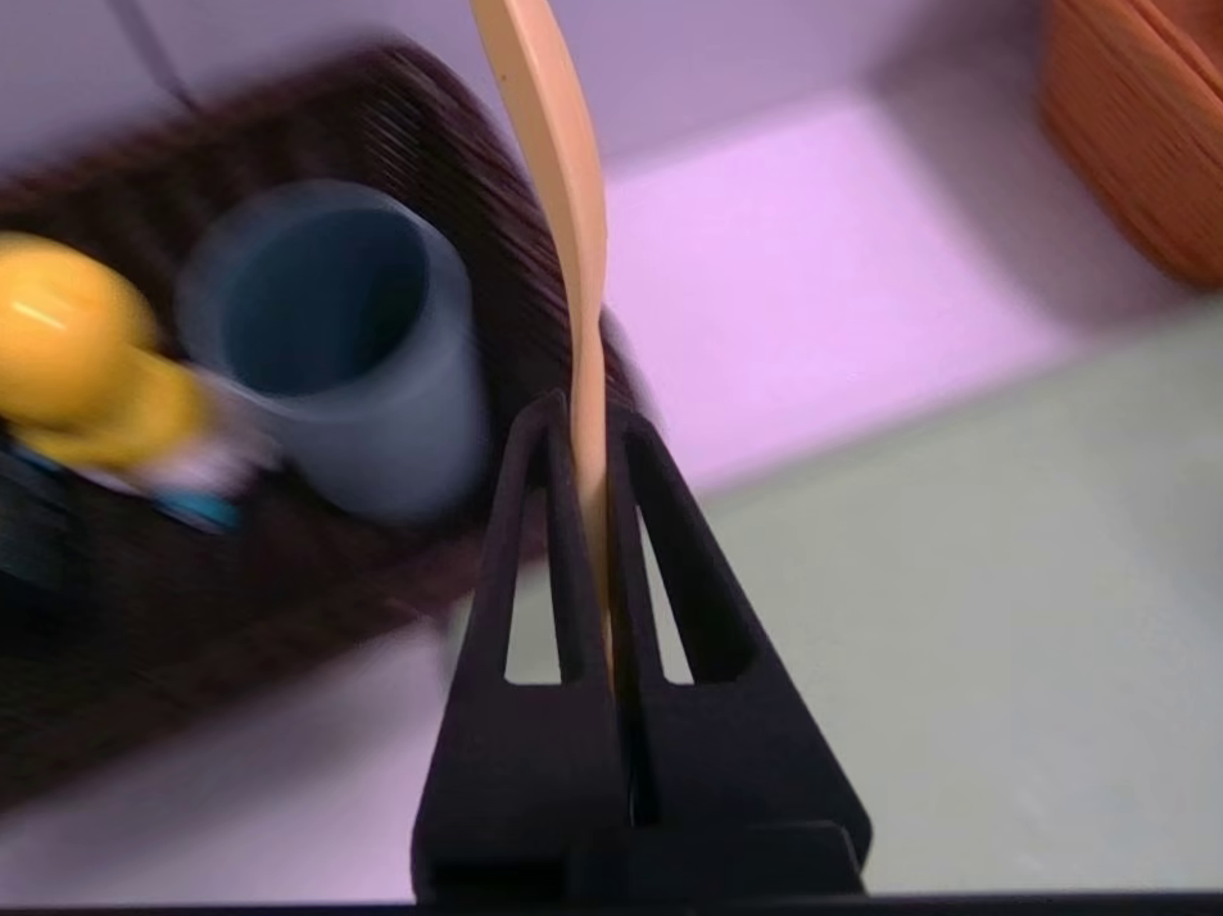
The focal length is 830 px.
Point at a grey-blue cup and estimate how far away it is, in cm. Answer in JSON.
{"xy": [321, 311], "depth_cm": 26.3}
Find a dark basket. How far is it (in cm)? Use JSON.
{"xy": [230, 610], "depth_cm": 31.4}
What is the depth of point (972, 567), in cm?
29.6
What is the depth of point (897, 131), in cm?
38.6
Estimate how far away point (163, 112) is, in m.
0.277
